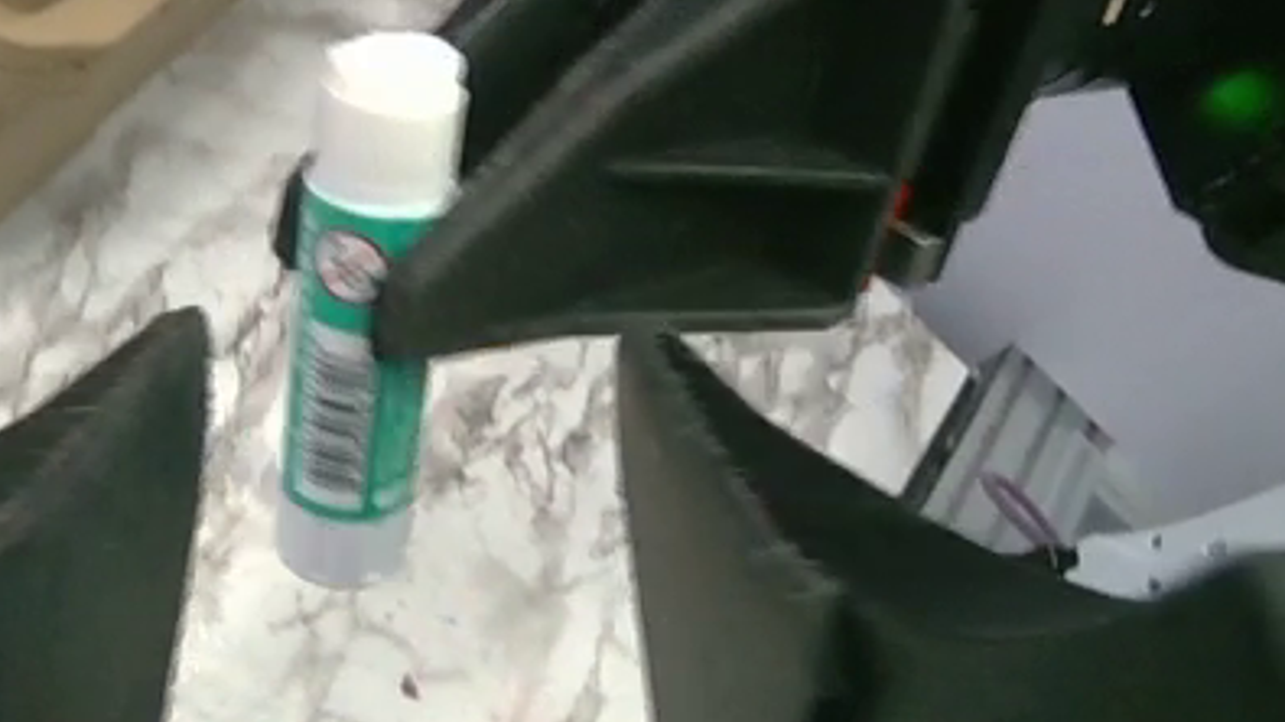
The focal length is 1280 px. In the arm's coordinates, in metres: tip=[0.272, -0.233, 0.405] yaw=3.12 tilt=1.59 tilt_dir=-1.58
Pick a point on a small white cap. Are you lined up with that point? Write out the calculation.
Small white cap: at (388, 115)
Where the gripper would land if lowered vertically: (336, 435)
Error right in the picture: about -0.009 m (as if seen from straight overhead; perspective puts the point's pixel right of the landing spot)
Error up in the picture: about 0.022 m
Picture right, in the arm's axes = (cos(yaw), sin(yaw)) = (cos(3.12), sin(3.12)) = (-1.000, 0.022)
Picture up, in the arm's axes = (-sin(yaw), cos(yaw)) = (-0.022, -1.000)
Move = error right * picture right + error up * picture up = -0.009 * (-1.000, 0.022) + 0.022 * (-0.022, -1.000) = (0.009, -0.022) m
New position = tip + move = (0.272, -0.233) + (0.009, -0.022) = (0.281, -0.255) m
Length of the move = sqrt(0.009^2 + (-0.022)^2) = 0.024 m
Lined up (within 0.02 m)? 0.024 >= 0.02, so no
